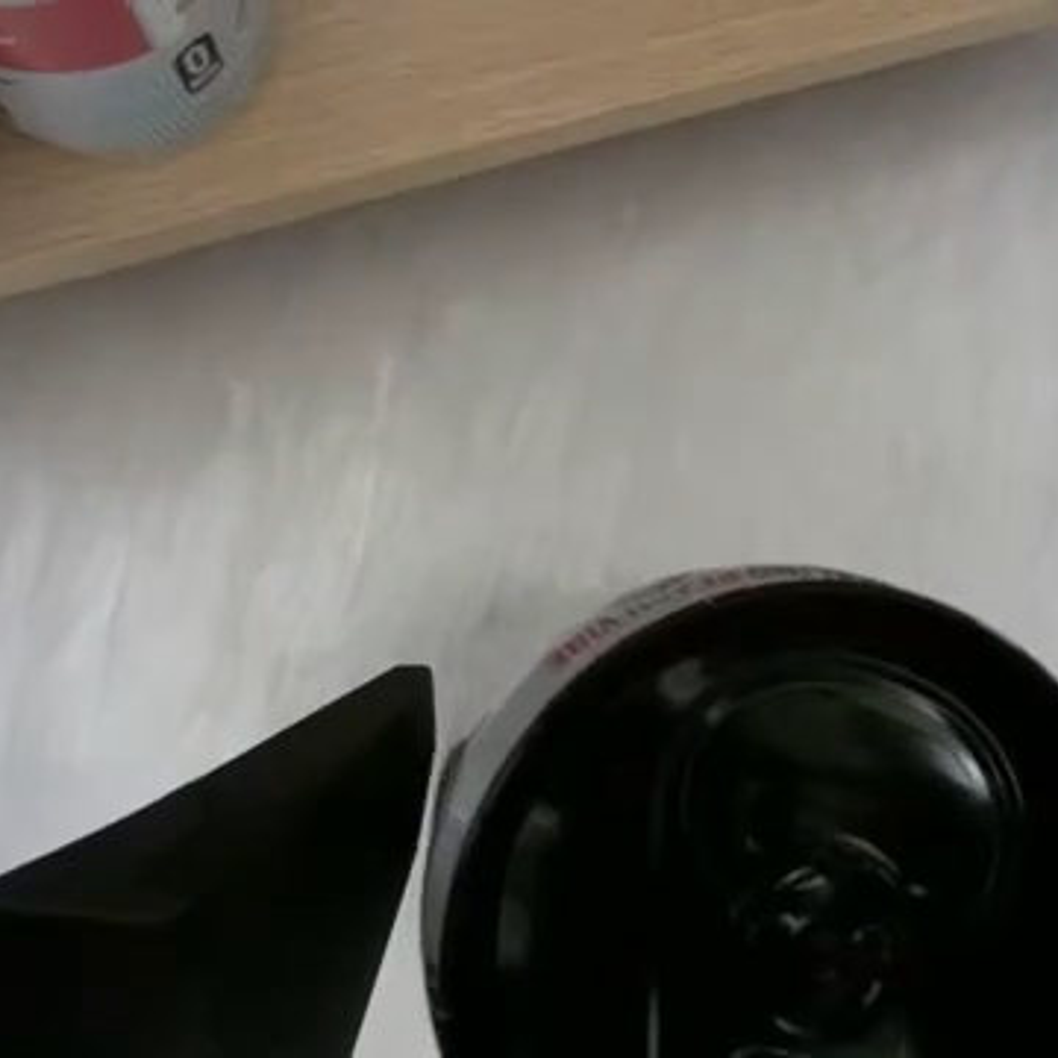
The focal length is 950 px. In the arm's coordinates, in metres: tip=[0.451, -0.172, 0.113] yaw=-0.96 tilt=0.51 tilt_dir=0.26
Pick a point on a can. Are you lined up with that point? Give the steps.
Can: pixel (113, 74)
Going straight down, the gripper lands at: (696, 703)
Offset right in the picture ≈ -0.081 m
Offset up in the picture ≈ 0.094 m
Picture right, in the arm's axes = (cos(yaw), sin(yaw)) = (cos(-0.96), sin(-0.96)) = (0.574, -0.819)
Picture up, in the arm's axes = (-sin(yaw), cos(yaw)) = (0.819, 0.574)
Move = offset right · picture right + offset up · picture up = -0.081 · (0.574, -0.819) + 0.094 · (0.819, 0.574) = (0.030, 0.120) m
Goal = tip + move = (0.451, -0.172) + (0.030, 0.120) = (0.481, -0.052) m
Length of the move = √(0.030² + 0.120²) = 0.124 m
Lined up (within 0.02 m)? 0.124 ≥ 0.02, so no
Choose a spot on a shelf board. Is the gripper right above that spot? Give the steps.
Shelf board: pixel (418, 92)
Going straight down, the gripper lands at: (696, 703)
Offset right in the picture ≈ -0.035 m
Offset up in the picture ≈ 0.112 m
Picture right, in the arm's axes = (cos(yaw), sin(yaw)) = (cos(-0.96), sin(-0.96)) = (0.574, -0.819)
Picture up, in the arm's axes = (-sin(yaw), cos(yaw)) = (0.819, 0.574)
Move = offset right · picture right + offset up · picture up = -0.035 · (0.574, -0.819) + 0.112 · (0.819, 0.574) = (0.072, 0.093) m
Goal = tip + move = (0.451, -0.172) + (0.072, 0.093) = (0.523, -0.079) m
Length of the move = √(0.072² + 0.093²) = 0.118 m
Lined up (within 0.02 m)? 0.118 ≥ 0.02, so no
